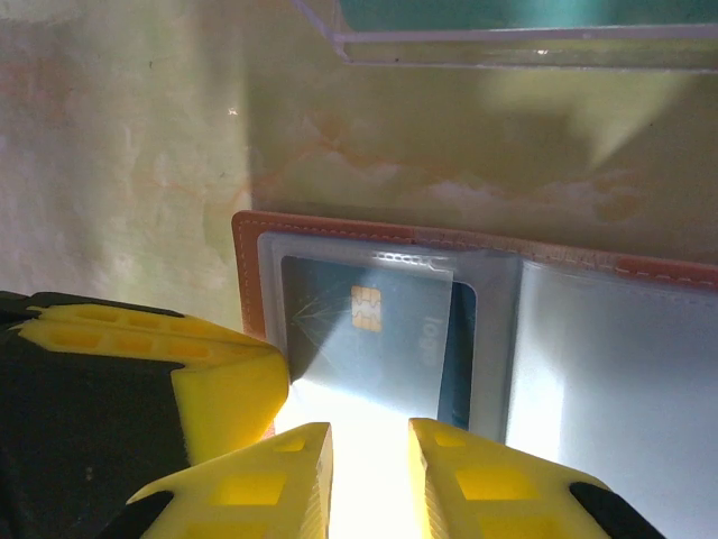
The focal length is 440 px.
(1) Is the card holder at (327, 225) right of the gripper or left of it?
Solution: left
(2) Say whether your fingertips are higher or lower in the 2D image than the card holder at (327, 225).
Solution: lower
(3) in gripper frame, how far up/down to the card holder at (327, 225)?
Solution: 0.034 m up
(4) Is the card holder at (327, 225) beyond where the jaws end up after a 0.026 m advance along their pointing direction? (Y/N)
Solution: Y
